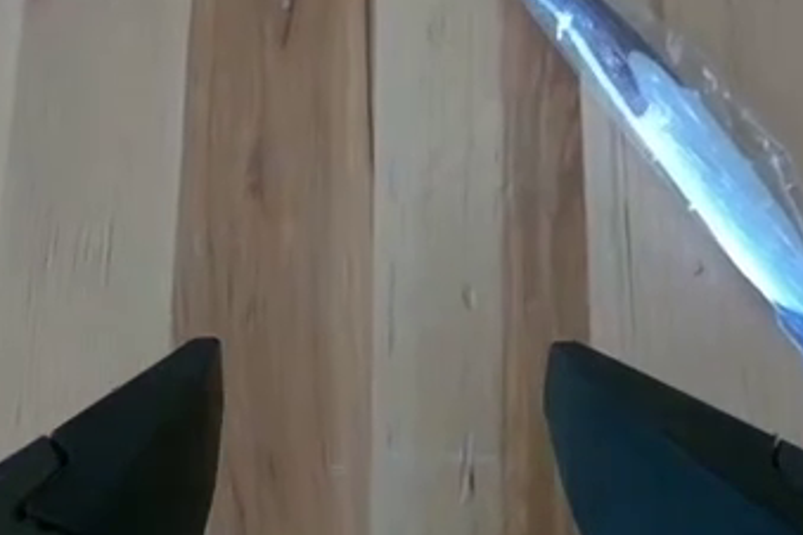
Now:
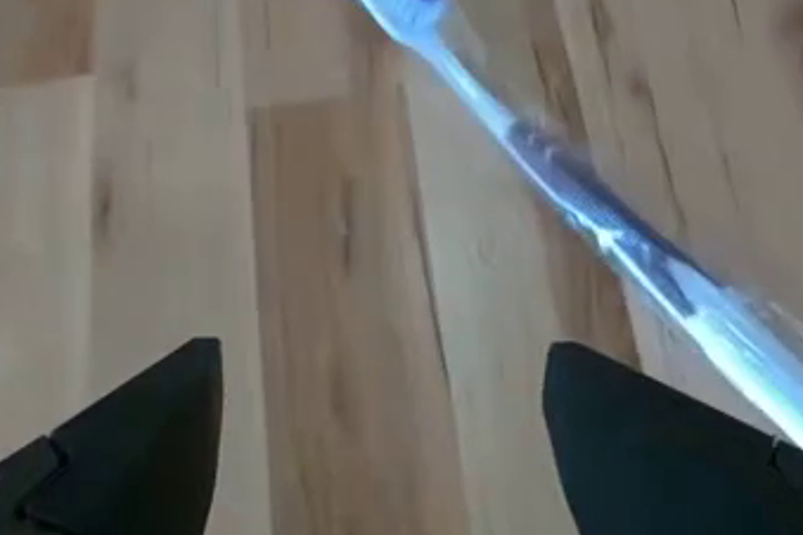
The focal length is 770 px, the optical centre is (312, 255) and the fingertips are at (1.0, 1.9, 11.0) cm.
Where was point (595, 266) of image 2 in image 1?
[551, 52]
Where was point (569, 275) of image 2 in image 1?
[523, 61]
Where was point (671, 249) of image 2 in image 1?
[637, 41]
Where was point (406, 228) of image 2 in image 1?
[355, 1]
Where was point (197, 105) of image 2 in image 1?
out of view
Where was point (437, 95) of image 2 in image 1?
out of view
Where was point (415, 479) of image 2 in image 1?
[325, 269]
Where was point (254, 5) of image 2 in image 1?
out of view
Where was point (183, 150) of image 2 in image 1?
out of view
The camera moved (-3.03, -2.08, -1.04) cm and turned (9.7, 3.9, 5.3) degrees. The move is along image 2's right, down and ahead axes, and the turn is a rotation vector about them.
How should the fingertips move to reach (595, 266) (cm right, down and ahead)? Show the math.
Match in image 1: (551, 52)
Lens distortion: small
With the camera's turn undone = (551, 52) rotated by (-9.7, -3.9, -5.3) degrees = (475, 171)
Disparity in x = 475 - 595 = -120 px
Pixels from centre = 475 - 312 = 163 px
Depth = (focal length * move right - pixels from centre * move ahead) / disparity = (770 * (-3.03) - 163 * (-1.04)) / (-120) = (-2333.1 - (-169.52)) / (-120) = -2163.58 / (-120) = 18.0 cm
Right of the camera = (x - centre x) * depth / focal length = (595 - 312) * 18.0 / 770 = 6.6 cm
Down from the camera = (y - centre y) * depth / focal length = (266 - 255) * 18.0 / 770 = 0.3 cm
Offset = (right, down, depth) - fingertips = (6.6, 0.3, 18.0) - (1.0, 1.9, 11.0) = (5.6, -1.6, 7.0) cm
Between the fingers? no
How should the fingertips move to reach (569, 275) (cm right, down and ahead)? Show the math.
Match in image 1: (523, 61)
Lens distortion: small
With the camera's turn undone = (523, 61) rotated by (-9.7, -3.9, -5.3) degrees = (450, 182)
Disparity in x = 450 - 569 = -119 px
Pixels from centre = 450 - 312 = 138 px
Depth = (focal length * move right - pixels from centre * move ahead) / disparity = (770 * (-3.03) - 138 * (-1.04)) / (-119) = (-2333.1 - (-143.52)) / (-119) = -2189.58 / (-119) = 18.4 cm
Right of the camera = (x - centre x) * depth / focal length = (569 - 312) * 18.4 / 770 = 6.1 cm
Down from the camera = (y - centre y) * depth / focal length = (275 - 255) * 18.4 / 770 = 0.5 cm
Offset = (right, down, depth) - fingertips = (6.1, 0.5, 18.4) - (1.0, 1.9, 11.0) = (5.1, -1.4, 7.4) cm
Between the fingers? no
